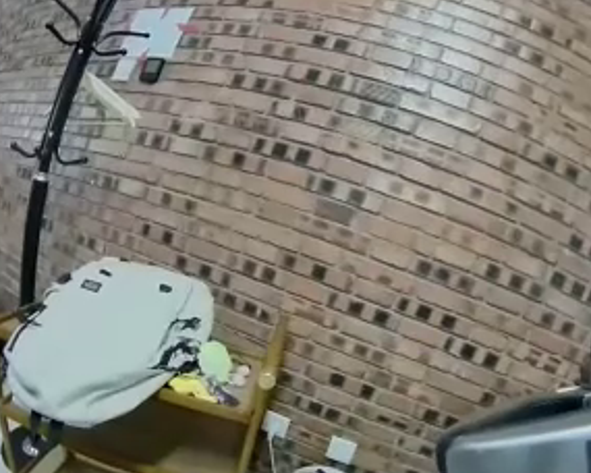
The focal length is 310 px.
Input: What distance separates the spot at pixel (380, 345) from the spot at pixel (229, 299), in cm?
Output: 49.8 cm.
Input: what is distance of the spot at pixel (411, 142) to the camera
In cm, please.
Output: 85.8 cm.
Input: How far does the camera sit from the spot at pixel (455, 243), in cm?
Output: 80.1 cm.
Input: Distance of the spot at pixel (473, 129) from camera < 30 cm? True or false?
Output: False.
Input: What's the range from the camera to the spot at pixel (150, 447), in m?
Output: 0.643 m.
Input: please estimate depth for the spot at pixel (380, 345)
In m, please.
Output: 0.843 m.
